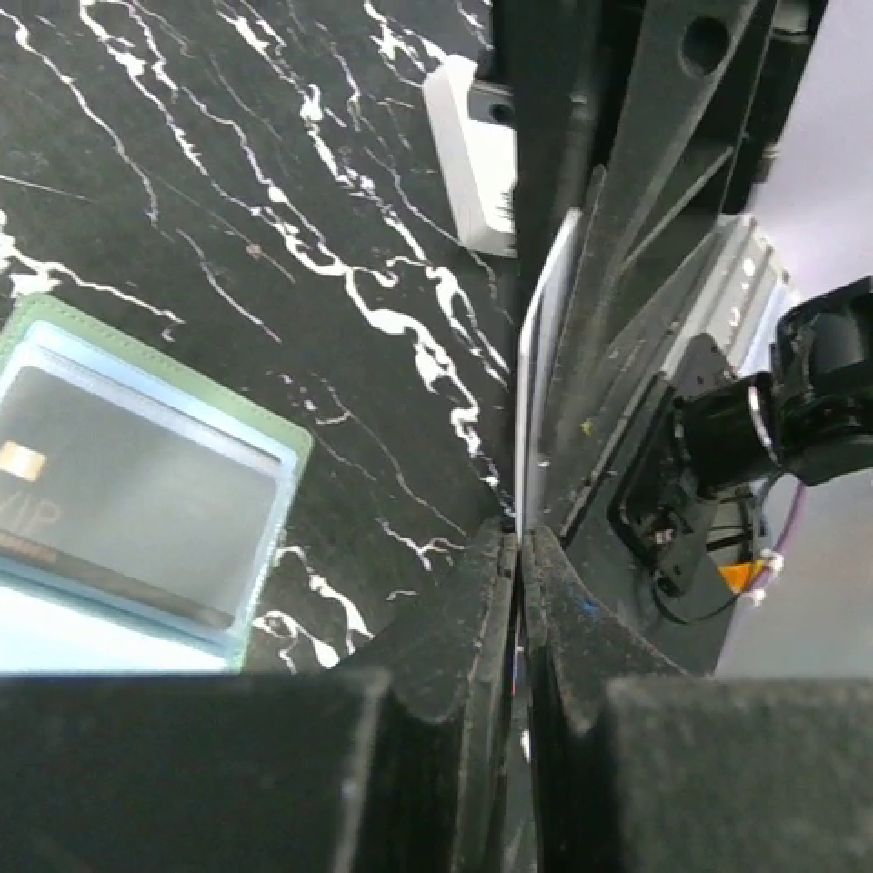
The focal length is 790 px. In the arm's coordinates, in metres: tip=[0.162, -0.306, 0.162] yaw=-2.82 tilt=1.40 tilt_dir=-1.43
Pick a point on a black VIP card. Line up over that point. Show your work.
Black VIP card: at (91, 495)
Going straight down, the gripper lands at: (184, 644)
Error right in the picture ~ -0.036 m
Error up in the picture ~ 0.036 m
Picture right, in the arm's axes = (cos(yaw), sin(yaw)) = (cos(-2.82), sin(-2.82)) = (-0.949, -0.316)
Picture up, in the arm's axes = (-sin(yaw), cos(yaw)) = (0.316, -0.949)
Move = error right * picture right + error up * picture up = -0.036 * (-0.949, -0.316) + 0.036 * (0.316, -0.949) = (0.046, -0.023) m
Goal = tip + move = (0.162, -0.306) + (0.046, -0.023) = (0.208, -0.329) m
Distance to move = sqrt(0.046**2 + (-0.023)**2) = 0.051 m
Lined up already (within 0.02 m)? 0.051 >= 0.02, so no
